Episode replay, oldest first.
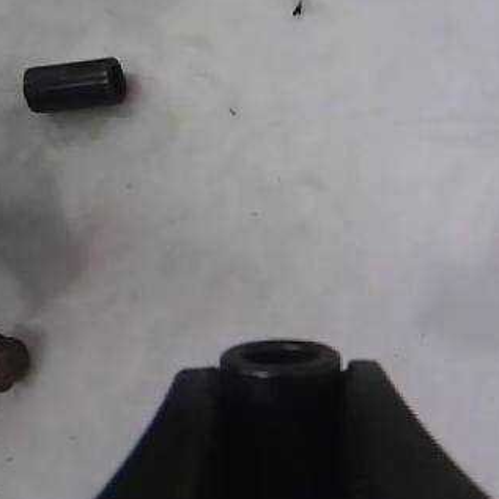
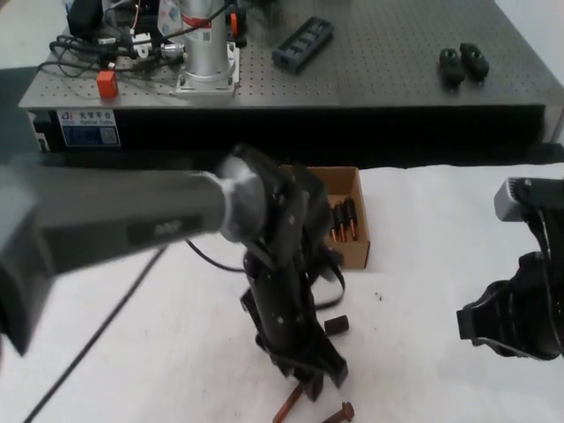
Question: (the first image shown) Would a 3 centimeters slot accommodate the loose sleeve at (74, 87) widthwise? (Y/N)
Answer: Y.

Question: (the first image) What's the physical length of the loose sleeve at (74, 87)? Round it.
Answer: around 4 centimeters

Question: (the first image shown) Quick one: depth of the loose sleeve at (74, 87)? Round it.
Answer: Its depth is about 27 centimeters.

